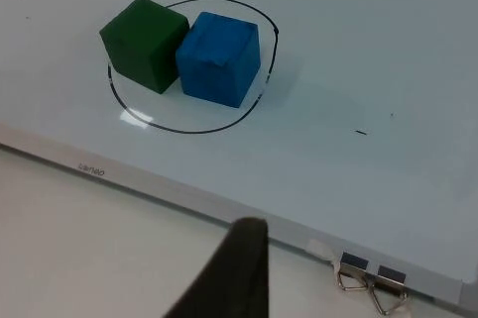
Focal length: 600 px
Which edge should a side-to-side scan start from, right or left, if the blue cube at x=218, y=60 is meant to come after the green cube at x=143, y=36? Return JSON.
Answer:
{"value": "left"}
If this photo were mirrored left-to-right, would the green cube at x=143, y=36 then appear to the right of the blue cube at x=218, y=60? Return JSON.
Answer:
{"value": "yes"}
